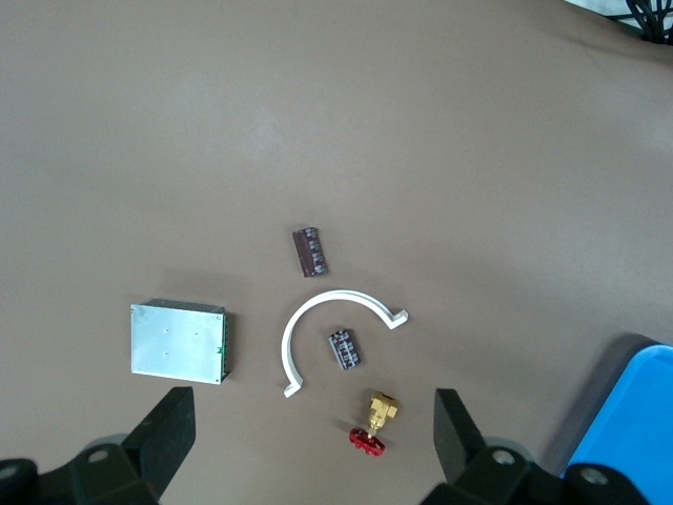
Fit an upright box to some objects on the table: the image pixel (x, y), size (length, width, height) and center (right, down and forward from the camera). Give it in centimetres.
1. brass valve: [383, 407], [5.4, 3.6, 2.9], [5.7, 21.9, 55.1] cm

